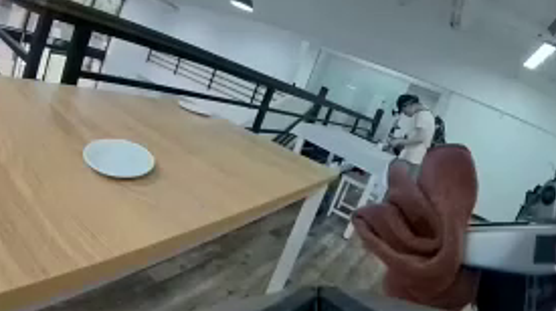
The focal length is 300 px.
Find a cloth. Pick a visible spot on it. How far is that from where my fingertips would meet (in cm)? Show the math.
Where the fingertips would meet: at (330, 275), depth ~ 11.0 cm
Cloth: at (427, 219), depth ~ 17.8 cm
Forward = object depth - fingertip depth = 17.8 - 11.0 = 6.8 cm
Right of the fingertips ~ 6.5 cm
Down from the fingertips ~ -0.2 cm
Distance = sqrt(forward**2 + right**2 + down**2) = sqrt(6.8**2 + 6.5**2 + (-0.2)**2) = 9.4 cm
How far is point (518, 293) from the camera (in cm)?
19.9
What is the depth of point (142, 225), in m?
0.37
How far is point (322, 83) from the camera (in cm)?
632.7
